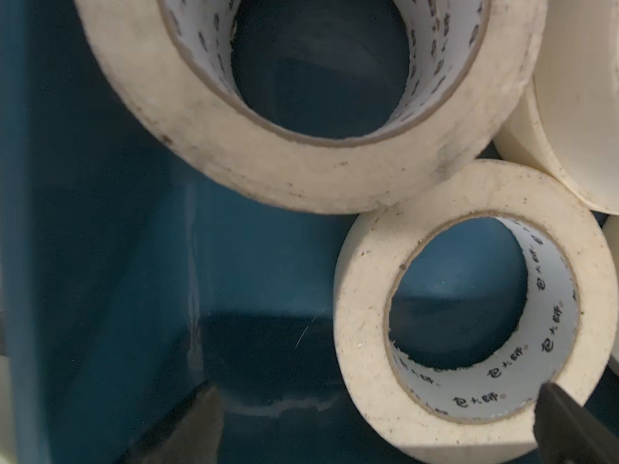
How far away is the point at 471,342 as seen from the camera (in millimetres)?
180

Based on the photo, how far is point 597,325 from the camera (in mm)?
134

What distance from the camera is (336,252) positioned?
17.1cm

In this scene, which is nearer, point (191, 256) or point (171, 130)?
point (171, 130)

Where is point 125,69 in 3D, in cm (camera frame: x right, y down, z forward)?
(-4.0, -3.4, 8.6)

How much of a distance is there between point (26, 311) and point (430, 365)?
0.522ft

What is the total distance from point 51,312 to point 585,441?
133mm

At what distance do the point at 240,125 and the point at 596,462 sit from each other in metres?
0.098

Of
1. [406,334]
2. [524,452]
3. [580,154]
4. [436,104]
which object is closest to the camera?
[436,104]

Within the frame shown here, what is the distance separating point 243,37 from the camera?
0.154 meters

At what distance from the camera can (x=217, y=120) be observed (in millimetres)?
88

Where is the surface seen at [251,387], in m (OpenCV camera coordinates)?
(-0.024, 0.066, 0.179)

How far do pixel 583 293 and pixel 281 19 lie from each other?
6.54 inches

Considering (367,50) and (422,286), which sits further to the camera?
(422,286)

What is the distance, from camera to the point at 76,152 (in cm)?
11.5

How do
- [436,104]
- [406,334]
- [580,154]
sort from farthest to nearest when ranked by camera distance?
[406,334] → [580,154] → [436,104]

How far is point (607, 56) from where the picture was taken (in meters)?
0.085

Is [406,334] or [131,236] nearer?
[131,236]

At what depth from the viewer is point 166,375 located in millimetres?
164

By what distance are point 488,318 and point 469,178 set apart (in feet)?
0.285

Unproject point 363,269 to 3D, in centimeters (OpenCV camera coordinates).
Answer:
(2.1, 1.3, 13.3)

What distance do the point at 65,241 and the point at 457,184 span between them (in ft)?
0.406

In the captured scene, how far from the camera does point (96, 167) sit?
0.124m
